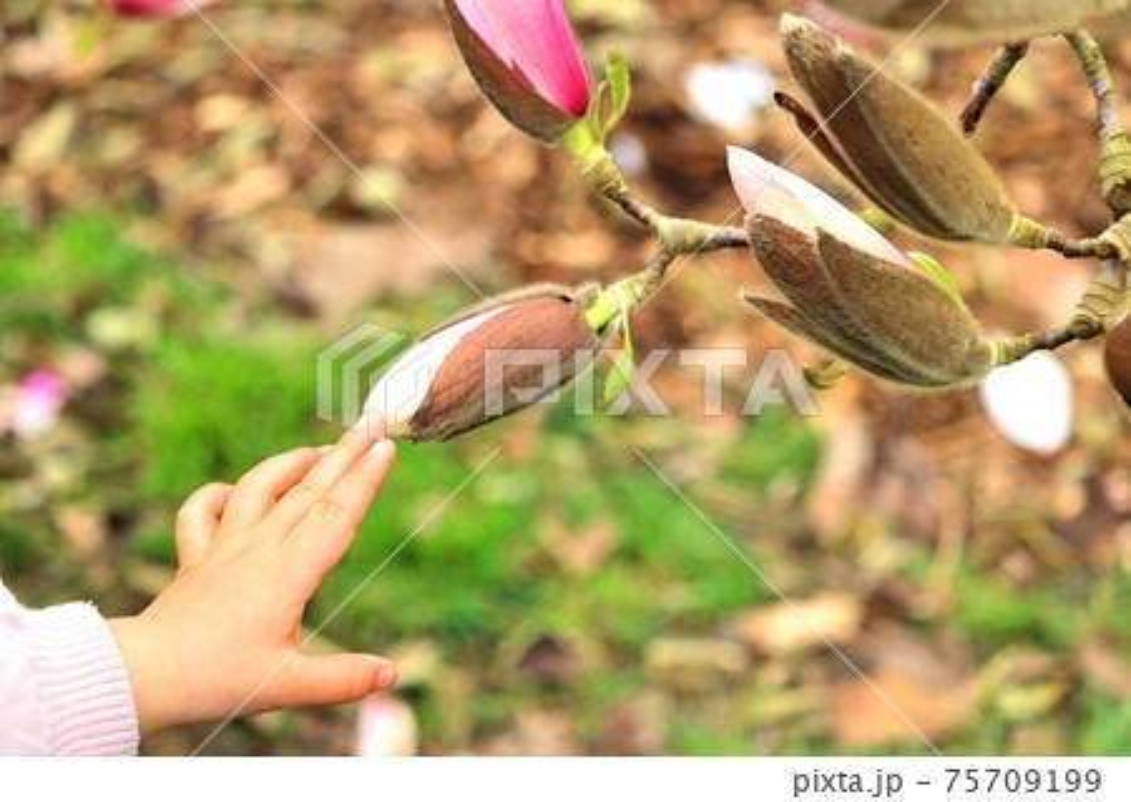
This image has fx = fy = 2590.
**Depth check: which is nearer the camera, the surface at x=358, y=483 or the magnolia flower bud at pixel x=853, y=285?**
The magnolia flower bud at pixel x=853, y=285.

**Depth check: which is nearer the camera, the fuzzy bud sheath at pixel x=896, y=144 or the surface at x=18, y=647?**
The fuzzy bud sheath at pixel x=896, y=144.

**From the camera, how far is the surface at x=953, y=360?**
75.9 centimeters.

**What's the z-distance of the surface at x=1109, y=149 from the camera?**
79.0 centimeters.

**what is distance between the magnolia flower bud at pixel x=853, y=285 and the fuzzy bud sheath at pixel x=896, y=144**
4.1 centimeters.

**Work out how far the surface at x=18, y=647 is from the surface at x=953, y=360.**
33.5 centimeters.

